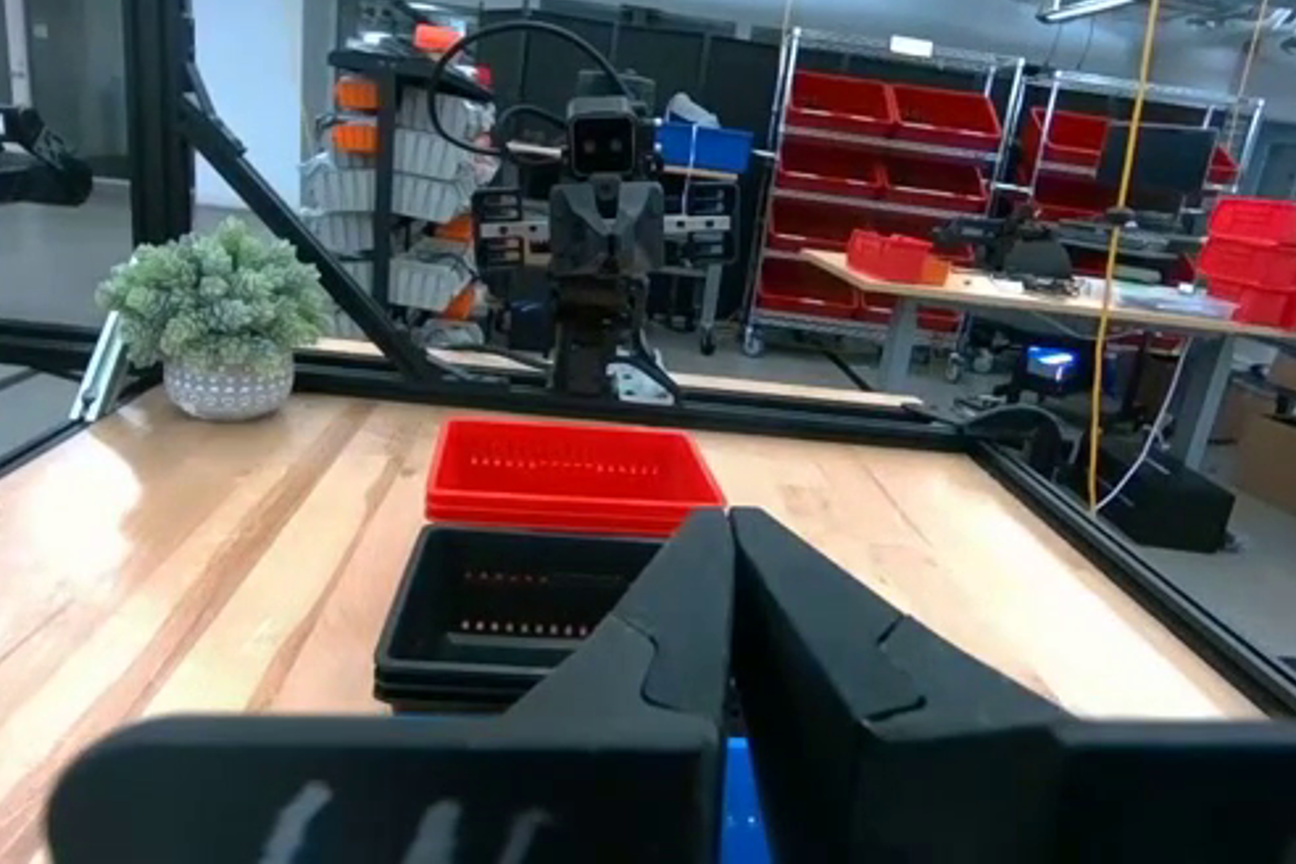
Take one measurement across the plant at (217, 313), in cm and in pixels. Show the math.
Physical size ≈ 9.8 cm
Edge pixels: (192, 235), (234, 365)
Apparent size = sqrt((234 - 192)^2 + (365 - 235)^2) = 137 px
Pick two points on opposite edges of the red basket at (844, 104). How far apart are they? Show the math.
Physical size ≈ 51.3 cm
Edge pixels: (791, 97), (891, 111)
Apparent size = sqrt((891 - 791)^2 + (111 - 97)^2) = 101 px
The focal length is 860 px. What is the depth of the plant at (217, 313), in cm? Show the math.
Depth = focal length * physical size / apparent size = 860 * 9.8 / 137 = 61.5 cm
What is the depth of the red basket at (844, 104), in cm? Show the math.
Depth = focal length * physical size / apparent size = 860 * 51.3 / 101 = 436.8 cm
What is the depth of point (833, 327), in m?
4.53
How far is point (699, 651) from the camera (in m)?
0.07
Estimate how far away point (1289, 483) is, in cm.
333.0
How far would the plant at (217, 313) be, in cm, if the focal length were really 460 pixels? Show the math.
Depth = focal length * physical size / apparent size = 460 * 9.8 / 137 = 32.9 cm
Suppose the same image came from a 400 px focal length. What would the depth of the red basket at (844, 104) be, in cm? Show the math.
Depth = focal length * physical size / apparent size = 400 * 51.3 / 101 = 203.2 cm
